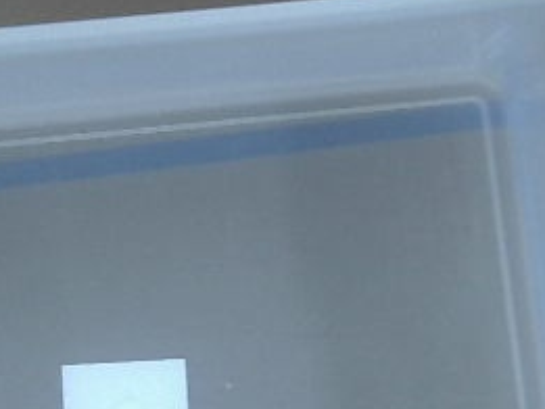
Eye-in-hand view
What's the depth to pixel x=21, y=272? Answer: Roughly 0.358 m.
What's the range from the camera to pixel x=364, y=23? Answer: 0.279 m from the camera.
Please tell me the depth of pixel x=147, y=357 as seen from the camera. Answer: I'd estimate 0.356 m.
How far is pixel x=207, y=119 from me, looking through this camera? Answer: Roughly 0.361 m.
